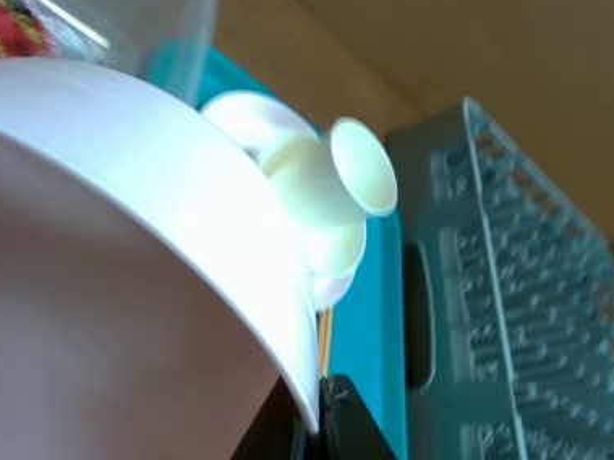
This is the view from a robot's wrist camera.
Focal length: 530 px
Let me know the depth of pixel <394, 99>. Use centimeters. -> 68.9
Give me the range from the camera to pixel <68, 138>. Use centimeters. -> 7.2
What's the camera's distance to pixel <366, 20>? Use centimeters. -> 60.1
Is pixel <292, 428> or is pixel <177, 70> the farther one from the camera? -> pixel <177, 70>
the depth at pixel <571, 109>? Use centimeters. -> 72.5
